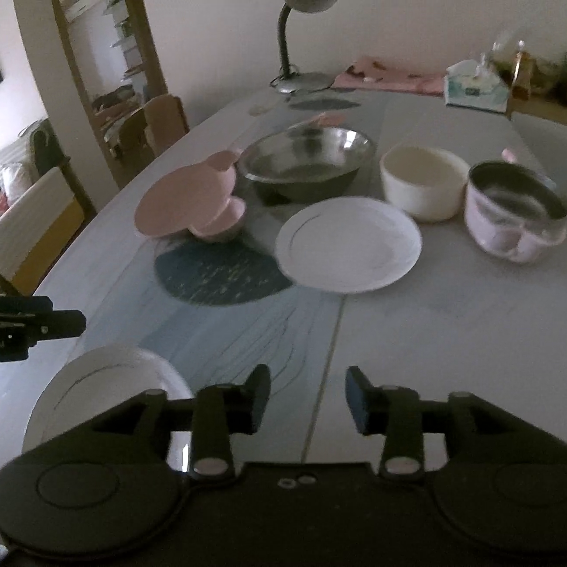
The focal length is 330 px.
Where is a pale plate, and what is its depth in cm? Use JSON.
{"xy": [345, 244], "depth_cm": 35.5}
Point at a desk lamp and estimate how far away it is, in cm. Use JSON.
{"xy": [292, 81], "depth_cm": 84.5}
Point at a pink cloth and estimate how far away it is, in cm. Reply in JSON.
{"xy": [371, 73], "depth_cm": 87.0}
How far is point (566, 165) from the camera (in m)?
0.658
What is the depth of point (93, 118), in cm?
167.0
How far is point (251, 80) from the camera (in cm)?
105.9
